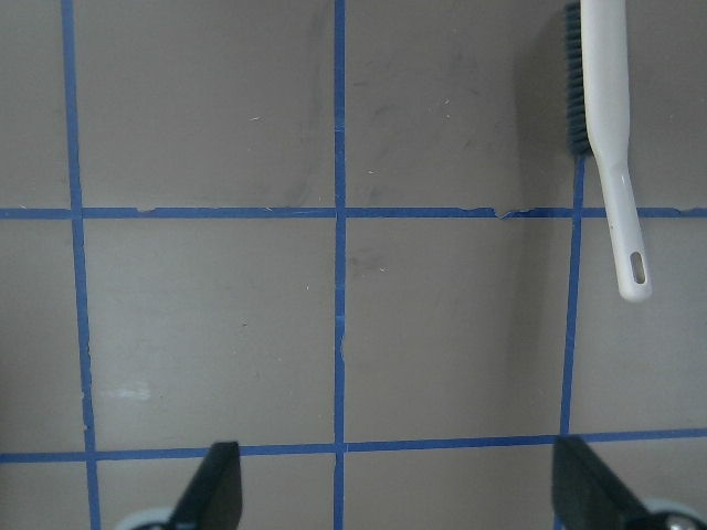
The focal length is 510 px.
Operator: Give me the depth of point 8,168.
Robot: 18.3 in
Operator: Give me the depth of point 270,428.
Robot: 20.3 in
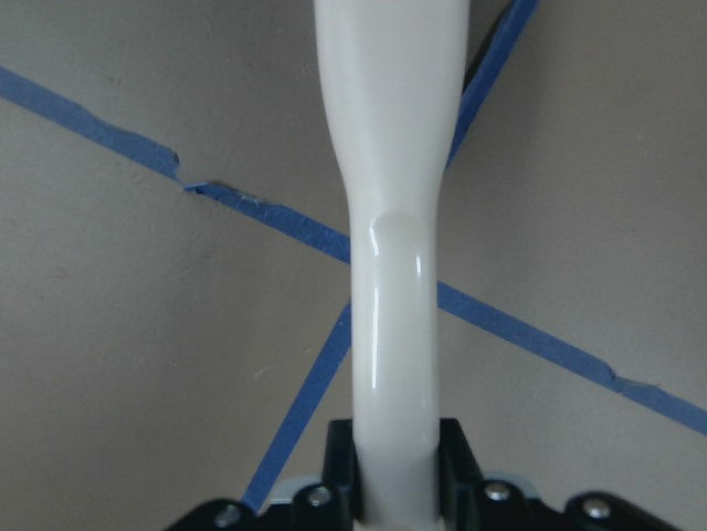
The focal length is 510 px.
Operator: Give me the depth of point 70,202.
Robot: 7.6 in
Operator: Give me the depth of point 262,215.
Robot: 7.6 in
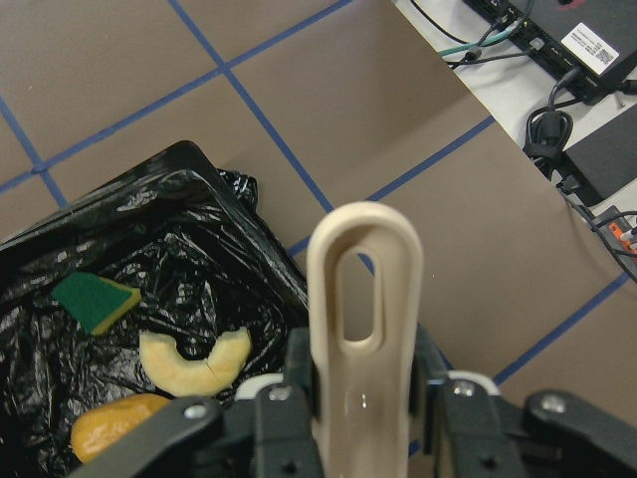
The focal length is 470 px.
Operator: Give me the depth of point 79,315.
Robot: 17.9 in
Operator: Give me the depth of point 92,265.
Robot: 18.1 in
